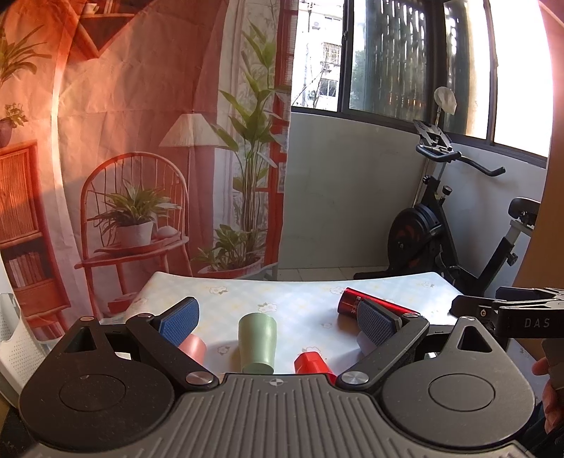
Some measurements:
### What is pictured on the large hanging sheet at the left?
It shows a warm-toned room with a chair, a lamp, shelves and potted plants.

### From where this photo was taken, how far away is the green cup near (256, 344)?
~39.7 centimeters

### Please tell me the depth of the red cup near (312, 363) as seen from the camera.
~36.6 centimeters

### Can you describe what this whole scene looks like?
A black gripper reaches toward a pale table holding a few colourful items, including green and red ones. Behind it hangs a large backdrop printed with a homely room, and an exercise bike stands by the windows. Part of a person's hand shows at the right edge.

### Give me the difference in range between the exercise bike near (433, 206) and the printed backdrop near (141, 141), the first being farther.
~48.6 centimeters

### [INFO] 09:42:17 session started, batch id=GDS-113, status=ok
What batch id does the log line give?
GDS-113

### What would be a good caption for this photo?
A robot gripper faces a table of colourful objects in a room with an exercise bike.

